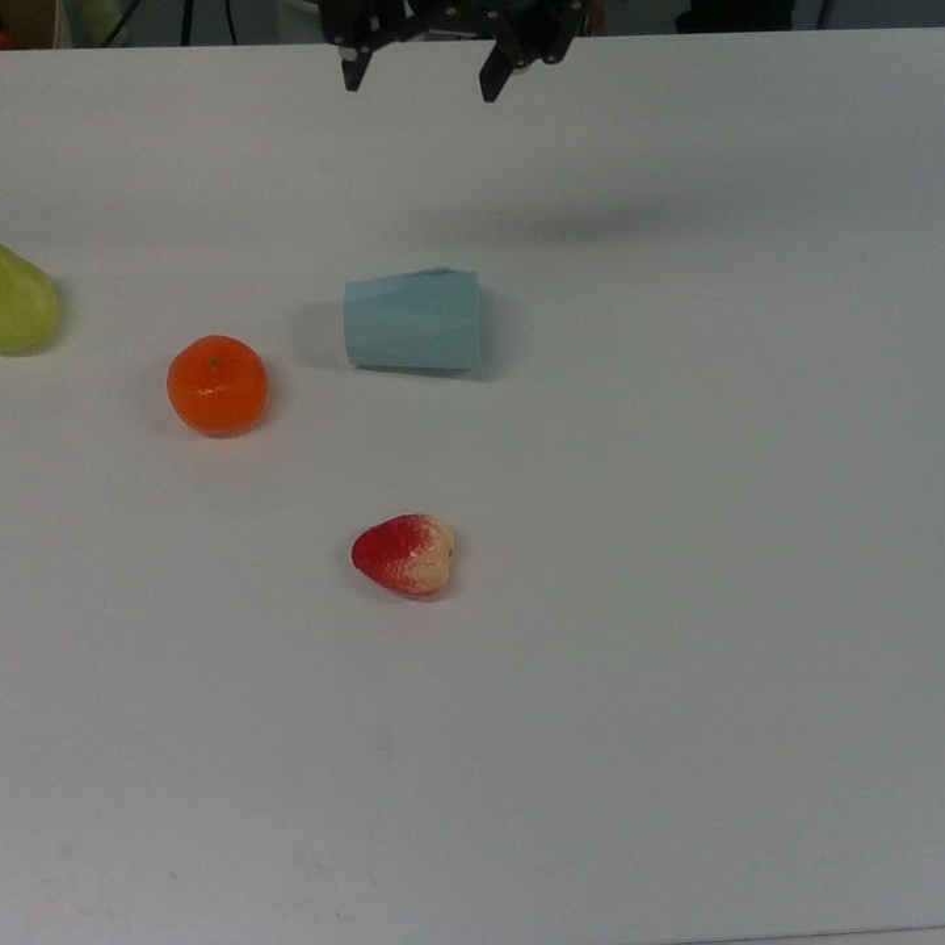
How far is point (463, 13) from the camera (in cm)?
66.8
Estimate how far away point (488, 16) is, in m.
0.661
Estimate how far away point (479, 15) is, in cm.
67.0
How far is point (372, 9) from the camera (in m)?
0.682
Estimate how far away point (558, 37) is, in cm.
70.0
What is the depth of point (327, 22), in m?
0.671
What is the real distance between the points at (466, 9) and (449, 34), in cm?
2.2
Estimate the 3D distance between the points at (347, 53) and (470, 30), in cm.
7.4
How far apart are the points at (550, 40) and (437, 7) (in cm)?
8.3
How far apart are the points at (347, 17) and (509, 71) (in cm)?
11.9
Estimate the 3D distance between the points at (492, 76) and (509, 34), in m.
0.060
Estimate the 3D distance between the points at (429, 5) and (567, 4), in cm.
8.1
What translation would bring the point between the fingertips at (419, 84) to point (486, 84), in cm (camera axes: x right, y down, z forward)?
4.3, -0.3, 0.9
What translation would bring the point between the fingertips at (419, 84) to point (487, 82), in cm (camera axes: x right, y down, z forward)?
4.4, -0.4, 0.6
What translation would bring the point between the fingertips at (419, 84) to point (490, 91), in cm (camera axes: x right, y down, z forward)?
4.5, 0.3, 0.4
